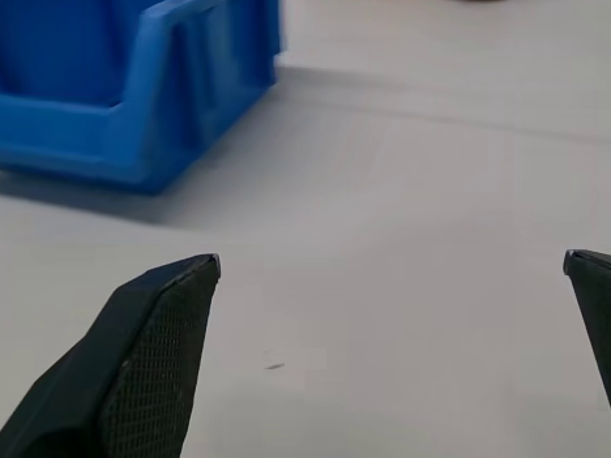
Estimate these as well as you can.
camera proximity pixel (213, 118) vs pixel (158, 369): Pixel (158, 369)
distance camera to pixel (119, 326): 7.0 cm
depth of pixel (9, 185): 23.6 cm
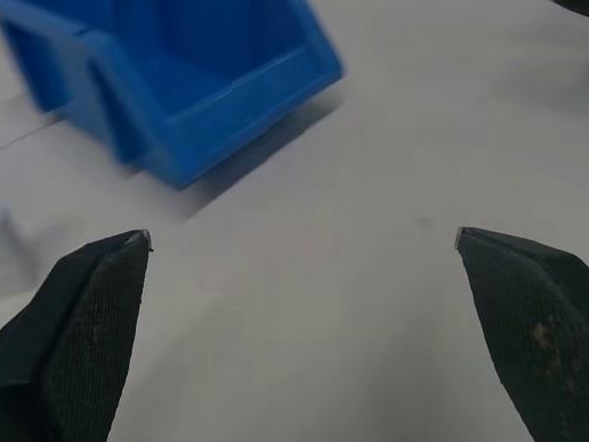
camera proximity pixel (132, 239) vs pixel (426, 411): Pixel (132, 239)
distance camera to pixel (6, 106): 26.7 cm
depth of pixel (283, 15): 24.6 cm
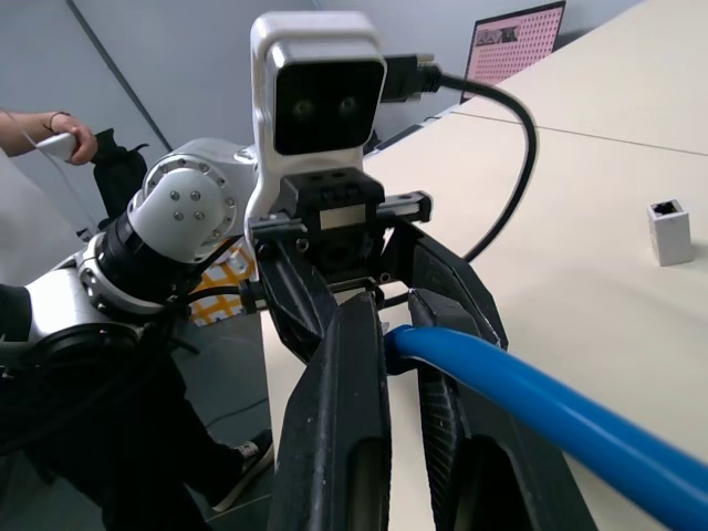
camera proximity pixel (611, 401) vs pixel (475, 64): Pixel (611, 401)
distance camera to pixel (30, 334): 25.1 cm
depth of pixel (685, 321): 21.7 cm
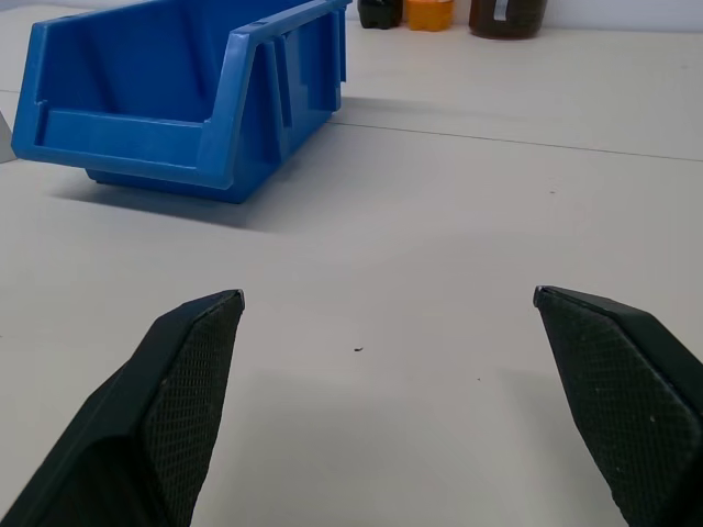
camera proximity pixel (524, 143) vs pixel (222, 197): Pixel (222, 197)
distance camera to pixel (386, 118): 29.9 cm
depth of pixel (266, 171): 22.4 cm
